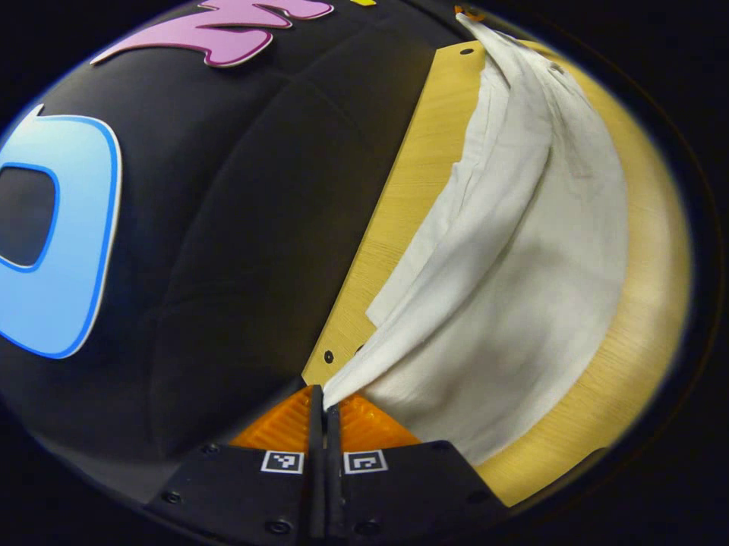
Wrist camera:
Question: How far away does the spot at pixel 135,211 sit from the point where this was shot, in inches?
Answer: 5.2

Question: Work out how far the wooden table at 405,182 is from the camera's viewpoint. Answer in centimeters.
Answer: 36.9

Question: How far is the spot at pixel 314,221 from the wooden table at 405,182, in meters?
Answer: 0.182

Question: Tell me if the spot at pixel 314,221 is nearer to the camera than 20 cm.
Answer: no

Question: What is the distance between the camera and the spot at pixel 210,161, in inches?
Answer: 6.7

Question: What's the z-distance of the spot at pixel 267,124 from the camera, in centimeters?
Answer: 19.2

